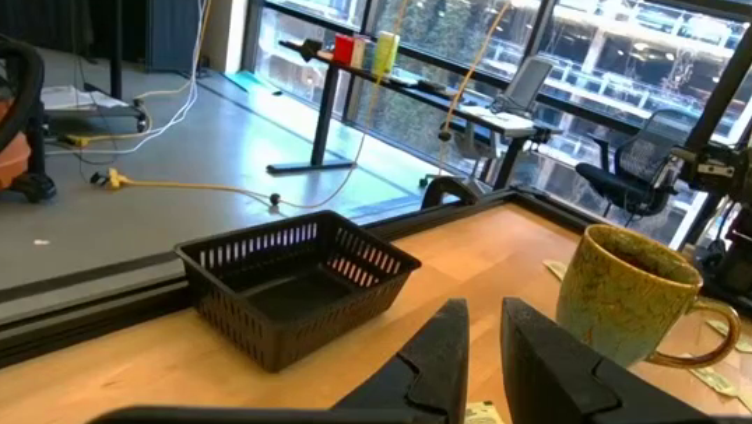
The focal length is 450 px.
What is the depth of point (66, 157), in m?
2.348
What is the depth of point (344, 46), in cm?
236.0
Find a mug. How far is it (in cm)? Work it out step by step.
Pixel: (631, 284)
Edge pixels: (570, 268), (731, 349)
Size in the image = √((731 - 570)² + (349 - 268)²) = 180 px
Actual size ≈ 14.4 cm
Depth = focal length × actual size / size in the image = 450 × 14.4 / 180 = 36.0 cm
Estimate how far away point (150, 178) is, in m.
2.398
